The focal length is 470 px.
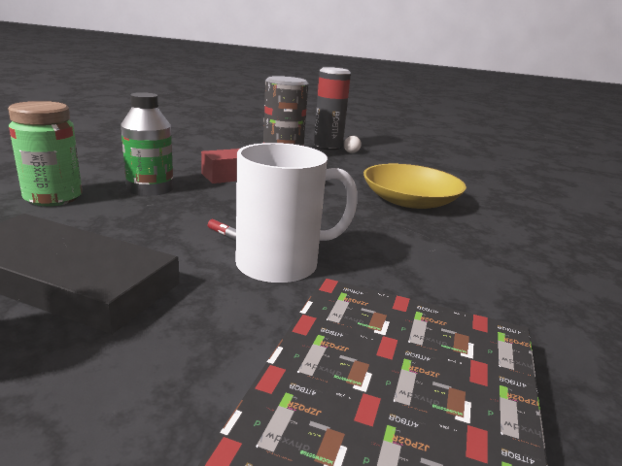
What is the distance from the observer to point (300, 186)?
382mm

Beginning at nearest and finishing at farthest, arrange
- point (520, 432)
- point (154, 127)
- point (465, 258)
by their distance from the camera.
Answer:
1. point (520, 432)
2. point (465, 258)
3. point (154, 127)

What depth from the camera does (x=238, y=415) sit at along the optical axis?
9.76 inches

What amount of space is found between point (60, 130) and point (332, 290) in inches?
13.56

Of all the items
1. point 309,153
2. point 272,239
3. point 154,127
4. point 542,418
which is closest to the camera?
point 542,418

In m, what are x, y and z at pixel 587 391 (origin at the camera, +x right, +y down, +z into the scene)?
(0.187, 0.108, 0.319)

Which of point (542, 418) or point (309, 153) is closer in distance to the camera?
point (542, 418)

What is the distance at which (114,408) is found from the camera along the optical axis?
10.80 inches

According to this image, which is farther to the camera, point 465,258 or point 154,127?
point 154,127

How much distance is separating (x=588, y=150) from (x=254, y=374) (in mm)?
965

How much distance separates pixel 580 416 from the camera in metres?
0.298

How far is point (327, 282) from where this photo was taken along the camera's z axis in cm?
37.7

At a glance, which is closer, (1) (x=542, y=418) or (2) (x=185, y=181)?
(1) (x=542, y=418)

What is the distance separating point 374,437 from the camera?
242 mm

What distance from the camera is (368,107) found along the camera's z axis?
1.267 meters

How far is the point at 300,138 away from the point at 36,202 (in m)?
0.384

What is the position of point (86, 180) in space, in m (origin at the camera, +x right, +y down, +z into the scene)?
(-0.287, -0.068, 0.606)

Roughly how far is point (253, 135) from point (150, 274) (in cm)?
56.9

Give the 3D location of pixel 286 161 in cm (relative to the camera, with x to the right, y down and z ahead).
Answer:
(-2.3, -6.7, 44.5)

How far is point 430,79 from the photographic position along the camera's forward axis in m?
2.029

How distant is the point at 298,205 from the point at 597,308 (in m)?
0.281

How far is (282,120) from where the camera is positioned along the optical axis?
72.0 cm

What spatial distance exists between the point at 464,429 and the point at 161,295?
9.63 inches
